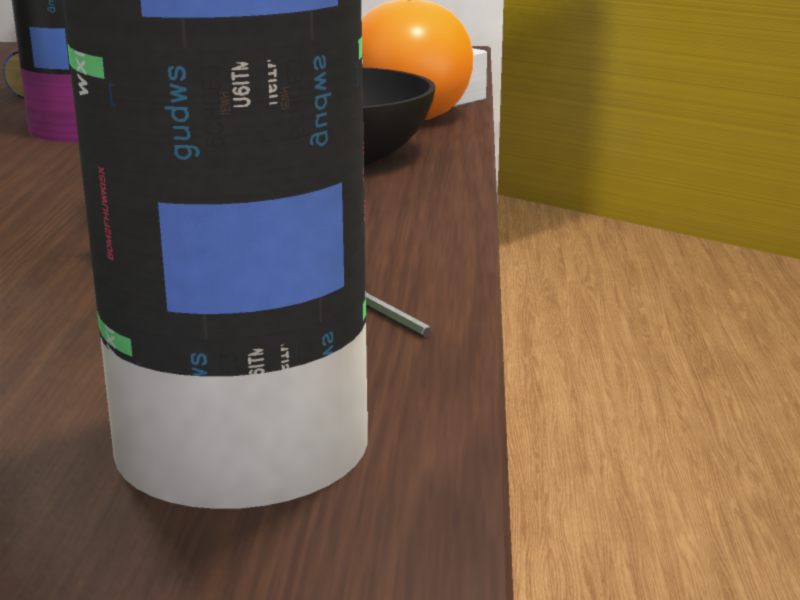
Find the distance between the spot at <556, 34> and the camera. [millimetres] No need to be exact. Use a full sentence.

Along the camera's viewing axis, the spot at <556, 34> is 3368 millimeters out.

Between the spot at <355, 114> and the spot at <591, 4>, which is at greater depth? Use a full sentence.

Depth comparison of the spot at <355, 114> and the spot at <591, 4>: the farther is the spot at <591, 4>.

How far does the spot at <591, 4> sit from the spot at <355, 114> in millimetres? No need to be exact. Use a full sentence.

distance from the spot at <355, 114> to the spot at <591, 4> is roughly 3123 millimeters

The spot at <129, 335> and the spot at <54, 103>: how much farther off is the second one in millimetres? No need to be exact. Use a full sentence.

Subtracting the depth of the spot at <129, 335> from that of the spot at <54, 103> gives 368 millimeters.

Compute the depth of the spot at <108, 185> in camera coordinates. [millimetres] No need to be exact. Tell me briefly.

The depth of the spot at <108, 185> is 289 millimeters.

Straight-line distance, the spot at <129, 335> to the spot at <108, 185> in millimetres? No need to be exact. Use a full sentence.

The distance from the spot at <129, 335> to the spot at <108, 185> is 41 millimeters.

